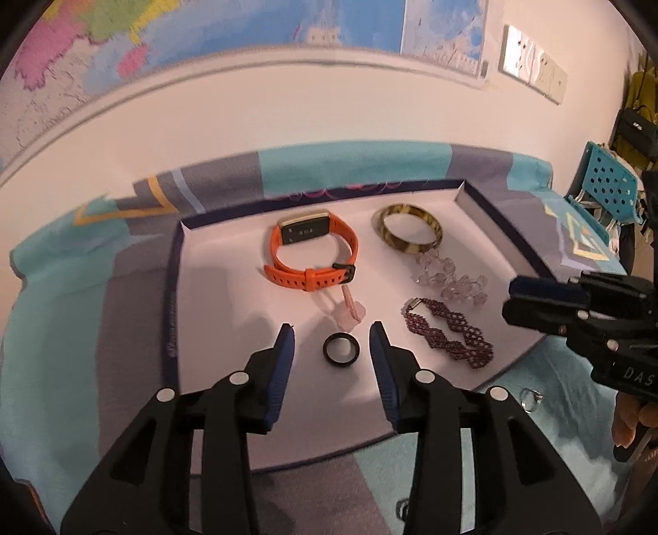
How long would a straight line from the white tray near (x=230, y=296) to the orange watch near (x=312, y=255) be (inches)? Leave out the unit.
2.8
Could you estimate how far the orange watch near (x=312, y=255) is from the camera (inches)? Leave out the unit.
7.8
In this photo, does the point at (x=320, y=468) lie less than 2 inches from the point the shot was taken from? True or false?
False.
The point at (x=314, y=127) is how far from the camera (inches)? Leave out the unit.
9.6
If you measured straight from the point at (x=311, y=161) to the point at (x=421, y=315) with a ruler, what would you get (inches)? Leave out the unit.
7.4
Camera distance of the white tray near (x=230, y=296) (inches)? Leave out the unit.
6.7
